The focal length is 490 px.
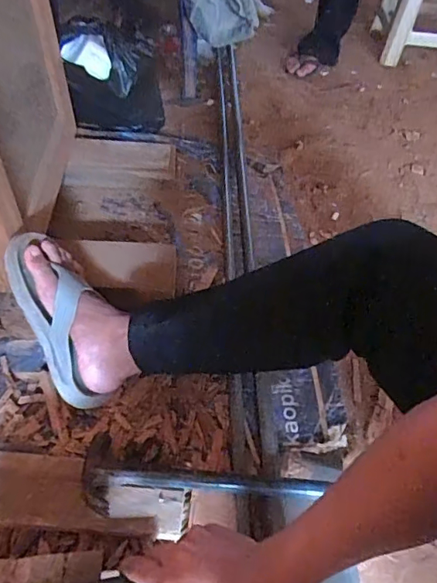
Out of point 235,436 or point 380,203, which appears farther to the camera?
point 380,203

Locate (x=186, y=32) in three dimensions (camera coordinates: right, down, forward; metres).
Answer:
(-0.097, -0.771, 1.389)

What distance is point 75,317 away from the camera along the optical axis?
0.732m

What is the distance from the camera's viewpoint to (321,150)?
1.326m

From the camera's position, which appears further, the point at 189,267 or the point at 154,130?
the point at 154,130

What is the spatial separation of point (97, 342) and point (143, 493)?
0.216 metres

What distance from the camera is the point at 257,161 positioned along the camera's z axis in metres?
1.239

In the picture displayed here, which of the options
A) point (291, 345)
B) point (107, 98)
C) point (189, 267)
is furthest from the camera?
point (107, 98)

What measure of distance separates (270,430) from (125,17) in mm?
1270

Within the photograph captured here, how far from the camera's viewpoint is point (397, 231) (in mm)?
572

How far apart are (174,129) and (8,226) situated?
661 mm

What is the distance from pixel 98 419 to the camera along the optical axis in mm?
769

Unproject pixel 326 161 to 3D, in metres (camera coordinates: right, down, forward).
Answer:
(0.298, -0.362, 1.304)

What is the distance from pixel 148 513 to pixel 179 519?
0.137 ft

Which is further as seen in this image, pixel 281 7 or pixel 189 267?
pixel 281 7

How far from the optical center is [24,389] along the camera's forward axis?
0.796 meters

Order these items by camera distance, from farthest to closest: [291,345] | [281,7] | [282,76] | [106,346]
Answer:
1. [281,7]
2. [282,76]
3. [106,346]
4. [291,345]

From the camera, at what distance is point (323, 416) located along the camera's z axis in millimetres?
795

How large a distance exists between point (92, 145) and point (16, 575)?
84.0cm

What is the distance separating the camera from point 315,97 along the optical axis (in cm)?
150.3

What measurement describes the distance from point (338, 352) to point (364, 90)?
1.253 meters

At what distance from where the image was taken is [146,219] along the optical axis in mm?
1054

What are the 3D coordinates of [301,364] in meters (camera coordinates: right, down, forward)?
(0.108, 0.093, 0.633)
